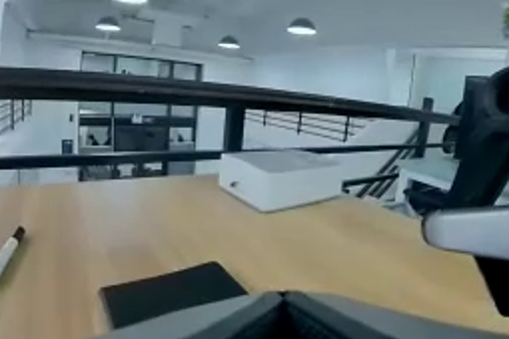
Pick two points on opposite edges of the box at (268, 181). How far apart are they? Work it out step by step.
Actual span ~ 30.0 cm
Edge pixels: (220, 181), (342, 181)
Span in pixels = 342 - 220 = 122 px
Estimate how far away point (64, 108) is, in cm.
599.2
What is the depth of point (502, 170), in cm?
87.3
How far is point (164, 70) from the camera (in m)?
6.962
